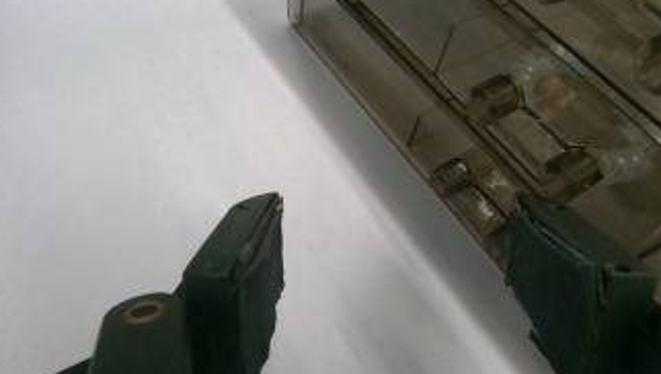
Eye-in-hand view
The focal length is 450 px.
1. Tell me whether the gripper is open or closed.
The gripper is open.
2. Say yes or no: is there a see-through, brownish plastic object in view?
Yes, there is
3. I'm trying to tell which is farther from the camera, point (325, 241) or the spot at (540, 148).
point (325, 241)
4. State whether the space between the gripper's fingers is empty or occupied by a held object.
Empty, nothing held
